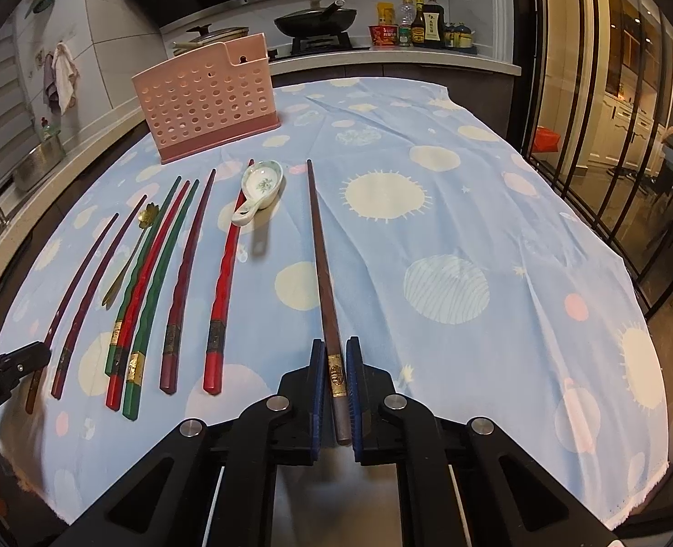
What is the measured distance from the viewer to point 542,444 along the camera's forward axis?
0.271 feet

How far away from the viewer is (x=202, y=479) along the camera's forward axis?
0.050m

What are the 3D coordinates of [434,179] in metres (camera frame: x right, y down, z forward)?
(0.083, -0.080, 0.220)

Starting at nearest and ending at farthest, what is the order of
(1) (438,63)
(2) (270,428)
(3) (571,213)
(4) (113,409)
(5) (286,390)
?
(2) (270,428), (5) (286,390), (4) (113,409), (3) (571,213), (1) (438,63)

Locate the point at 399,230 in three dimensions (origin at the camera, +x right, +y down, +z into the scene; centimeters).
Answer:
(4.1, -2.8, 18.0)

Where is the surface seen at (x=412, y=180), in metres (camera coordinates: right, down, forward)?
(0.064, -0.078, 0.221)

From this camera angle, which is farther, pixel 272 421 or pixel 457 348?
pixel 457 348

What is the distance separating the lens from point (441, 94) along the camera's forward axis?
0.447 m

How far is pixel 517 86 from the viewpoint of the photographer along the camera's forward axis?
71.2cm

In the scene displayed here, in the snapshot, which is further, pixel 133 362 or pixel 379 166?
pixel 379 166

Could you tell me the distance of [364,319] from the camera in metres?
0.138

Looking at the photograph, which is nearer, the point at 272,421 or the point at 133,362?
the point at 272,421

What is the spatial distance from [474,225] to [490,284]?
53 mm

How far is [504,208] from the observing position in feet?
0.629

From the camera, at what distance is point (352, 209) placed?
0.655ft

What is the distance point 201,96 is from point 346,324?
345mm

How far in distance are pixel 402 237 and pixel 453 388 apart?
99 mm

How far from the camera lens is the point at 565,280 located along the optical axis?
13.9 centimetres

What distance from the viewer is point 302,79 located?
720mm

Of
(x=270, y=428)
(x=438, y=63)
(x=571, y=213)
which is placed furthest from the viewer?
(x=438, y=63)

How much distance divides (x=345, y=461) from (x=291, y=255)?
12.2 centimetres

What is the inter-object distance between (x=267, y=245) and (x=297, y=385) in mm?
114

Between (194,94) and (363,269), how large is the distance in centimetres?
32.5
